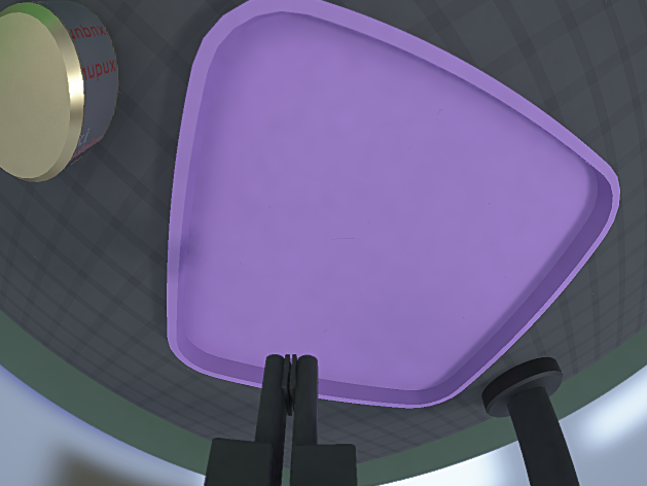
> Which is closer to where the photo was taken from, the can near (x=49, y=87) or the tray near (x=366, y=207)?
The can.
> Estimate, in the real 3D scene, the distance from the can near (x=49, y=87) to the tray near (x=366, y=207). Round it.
6 inches.
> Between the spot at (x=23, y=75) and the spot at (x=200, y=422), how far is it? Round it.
14 inches.
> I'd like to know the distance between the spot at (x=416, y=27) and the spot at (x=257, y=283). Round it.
6 inches.
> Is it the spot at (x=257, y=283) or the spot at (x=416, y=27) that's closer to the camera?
The spot at (x=416, y=27).
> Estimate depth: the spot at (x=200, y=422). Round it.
13 inches.
